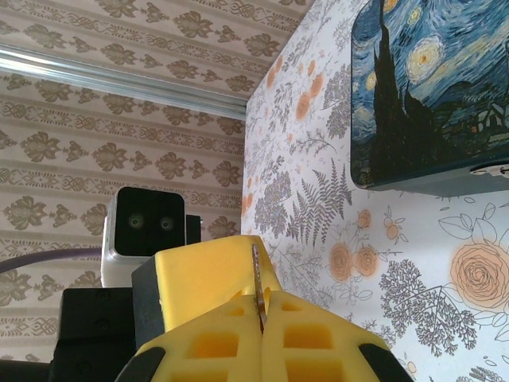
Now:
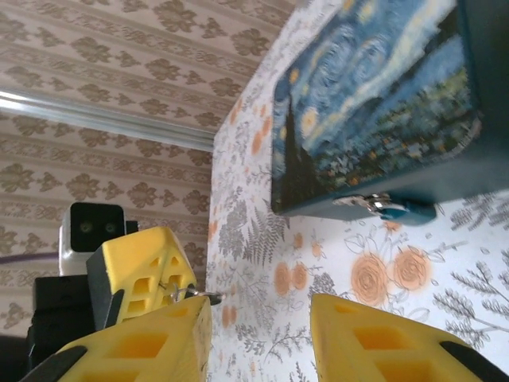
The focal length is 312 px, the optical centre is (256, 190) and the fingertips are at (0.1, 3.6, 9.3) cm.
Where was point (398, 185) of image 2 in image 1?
out of view
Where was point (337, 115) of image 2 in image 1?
[488, 41]
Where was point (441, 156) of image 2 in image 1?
out of view
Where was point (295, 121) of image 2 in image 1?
[395, 62]
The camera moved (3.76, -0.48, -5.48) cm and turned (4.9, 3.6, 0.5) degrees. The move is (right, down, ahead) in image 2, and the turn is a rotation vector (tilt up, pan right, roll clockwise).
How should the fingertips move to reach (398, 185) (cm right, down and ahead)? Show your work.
In image 1: out of view, so can't triangulate
Depth ≈ 15.5 cm
Right of the camera = (x − centre x) × depth / focal length = (398 − 256) × 15.5 / 312 = 7.1 cm
Down from the camera = (y − centre y) × depth / focal length = (185 − 190) × 15.5 / 312 = -0.2 cm
From the fingertips = (right, down, depth) − fingertips = (7.1, -0.2, 15.5) − (0.1, 3.6, 9.3) = (7.0, -3.8, 6.2) cm
Would the fingertips close on that exact spot? no
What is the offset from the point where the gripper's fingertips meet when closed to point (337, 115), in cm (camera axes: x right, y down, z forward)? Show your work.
In image 1: (488, 41)
Lens distortion: small
Without the rotation = (488, 41) rotated by (-4.9, -3.6, -0.5) degrees = (450, 76)
Shift in x = 450 − 337 = 113 px
Pixels from centre = 450 − 256 = 194 px
Depth = (focal length × move right − pixels from centre × move ahead) / shift = (312 × 3.76 − 194 × (-5.48)) / 113 = (1173.12 − (-1063.12)) / 113 = 2236.24 / 113 = 19.8 cm
Right of the camera = (x − centre x) × depth / focal length = (337 − 256) × 19.8 / 312 = 5.1 cm
Down from the camera = (y − centre y) × depth / focal length = (115 − 190) × 19.8 / 312 = -4.8 cm
From the fingertips = (right, down, depth) − fingertips = (5.1, -4.8, 19.8) − (0.1, 3.6, 9.3) = (5.0, -8.4, 10.5) cm
Would the fingertips close on that exact spot? no
